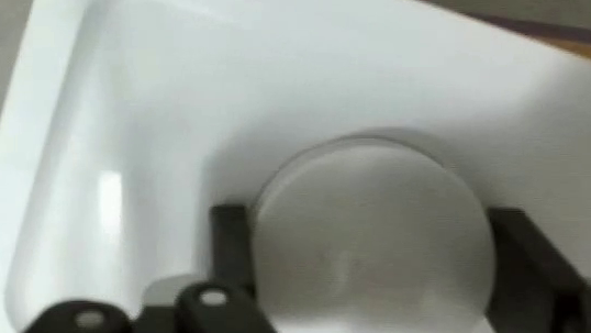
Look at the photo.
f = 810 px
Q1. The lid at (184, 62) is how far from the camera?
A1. 16.9 centimeters

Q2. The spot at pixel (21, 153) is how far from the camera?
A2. 17.0 centimeters

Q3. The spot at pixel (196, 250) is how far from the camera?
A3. 18.0 centimeters

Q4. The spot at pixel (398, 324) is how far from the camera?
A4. 16.4 centimeters

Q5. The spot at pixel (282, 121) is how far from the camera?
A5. 17.1 centimeters

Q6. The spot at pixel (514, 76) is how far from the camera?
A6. 16.8 centimeters

